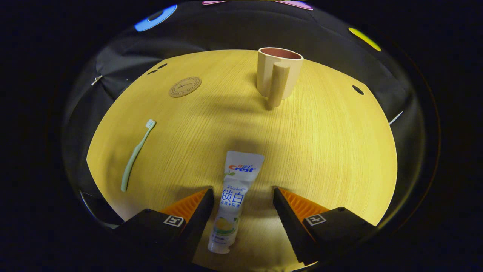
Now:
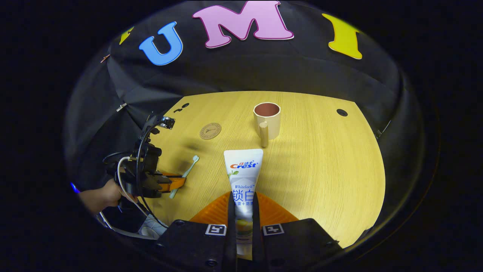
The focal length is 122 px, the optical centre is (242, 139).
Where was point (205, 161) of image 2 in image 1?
[170, 129]
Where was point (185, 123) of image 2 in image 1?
[156, 83]
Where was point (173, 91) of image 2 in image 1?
[153, 55]
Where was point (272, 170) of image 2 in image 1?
[288, 148]
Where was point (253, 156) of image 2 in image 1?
moved
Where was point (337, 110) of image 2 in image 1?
[353, 86]
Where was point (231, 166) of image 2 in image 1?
moved
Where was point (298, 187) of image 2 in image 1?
[328, 181]
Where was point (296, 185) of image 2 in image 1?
[325, 176]
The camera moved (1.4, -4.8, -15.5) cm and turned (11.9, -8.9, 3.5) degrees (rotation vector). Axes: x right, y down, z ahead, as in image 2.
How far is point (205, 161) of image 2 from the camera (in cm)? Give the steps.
Same point in image 1: (170, 129)
Lens distortion: too large to triangulate
Depth ≈ 37.1 cm
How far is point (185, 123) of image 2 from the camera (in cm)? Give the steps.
Same point in image 1: (156, 83)
Lens distortion: too large to triangulate
Depth ≈ 54.6 cm
